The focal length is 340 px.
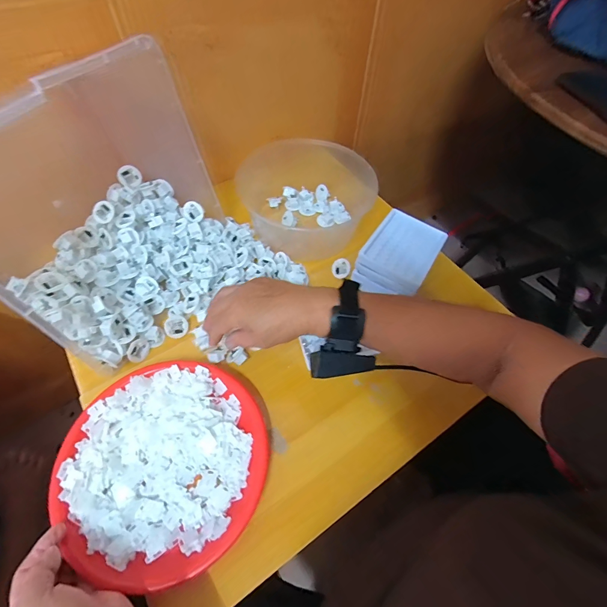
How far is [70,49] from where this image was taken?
43.5 cm

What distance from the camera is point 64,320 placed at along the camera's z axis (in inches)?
16.62

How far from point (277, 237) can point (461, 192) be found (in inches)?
41.33

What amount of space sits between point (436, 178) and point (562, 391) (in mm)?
1253

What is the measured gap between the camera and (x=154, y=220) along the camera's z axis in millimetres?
524

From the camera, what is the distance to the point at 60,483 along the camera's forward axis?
366mm

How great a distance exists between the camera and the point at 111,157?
520 millimetres

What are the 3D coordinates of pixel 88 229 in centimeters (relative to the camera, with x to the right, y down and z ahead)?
(-31.5, -10.8, 49.7)

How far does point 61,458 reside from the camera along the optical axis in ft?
1.251

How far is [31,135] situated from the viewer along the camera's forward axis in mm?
454

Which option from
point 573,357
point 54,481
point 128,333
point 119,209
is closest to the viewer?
point 573,357

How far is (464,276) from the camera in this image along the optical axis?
0.588 meters

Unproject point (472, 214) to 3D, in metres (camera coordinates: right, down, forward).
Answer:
(0.667, -0.349, 1.339)

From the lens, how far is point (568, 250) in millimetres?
1190

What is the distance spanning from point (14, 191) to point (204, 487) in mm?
468

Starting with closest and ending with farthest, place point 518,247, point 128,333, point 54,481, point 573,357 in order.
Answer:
1. point 573,357
2. point 54,481
3. point 128,333
4. point 518,247

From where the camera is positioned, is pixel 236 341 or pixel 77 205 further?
pixel 77 205

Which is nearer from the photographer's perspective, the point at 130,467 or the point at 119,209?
the point at 130,467

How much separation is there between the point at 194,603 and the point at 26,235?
0.516 meters

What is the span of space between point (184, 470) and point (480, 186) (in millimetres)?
1286

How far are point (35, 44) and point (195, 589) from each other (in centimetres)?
65.5

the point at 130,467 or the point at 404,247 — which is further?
the point at 404,247

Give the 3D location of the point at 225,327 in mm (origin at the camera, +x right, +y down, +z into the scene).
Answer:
(-88, 27, 382)
